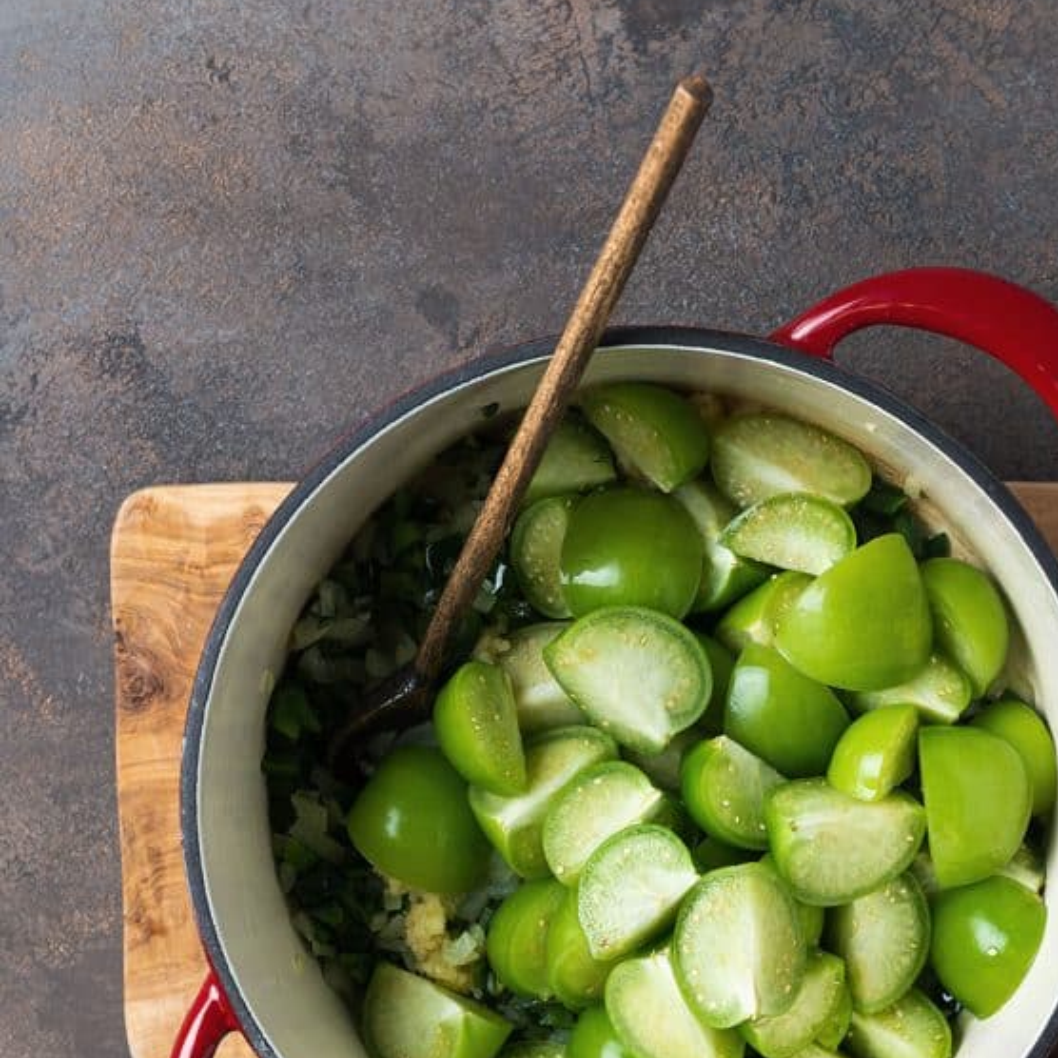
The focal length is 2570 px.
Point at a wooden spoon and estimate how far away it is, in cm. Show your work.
Position in the image: (535, 425)
Opposite edges: (347, 764), (705, 80)
Size in pixels = sqrt((705 - 347)**2 + (764 - 80)**2) = 772 px
True size ~ 20.0 cm
Depth = focal length * true size / size in pixels = 2570 * 20.0 / 772 = 66.6 cm
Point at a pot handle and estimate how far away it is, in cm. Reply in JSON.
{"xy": [1038, 362], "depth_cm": 71.4}
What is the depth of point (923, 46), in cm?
86.1
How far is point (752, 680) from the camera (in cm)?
72.9
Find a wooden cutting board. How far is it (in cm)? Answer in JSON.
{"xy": [174, 630], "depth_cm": 79.5}
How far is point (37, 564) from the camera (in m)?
0.863
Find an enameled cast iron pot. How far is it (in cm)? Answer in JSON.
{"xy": [318, 1018], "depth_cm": 73.6}
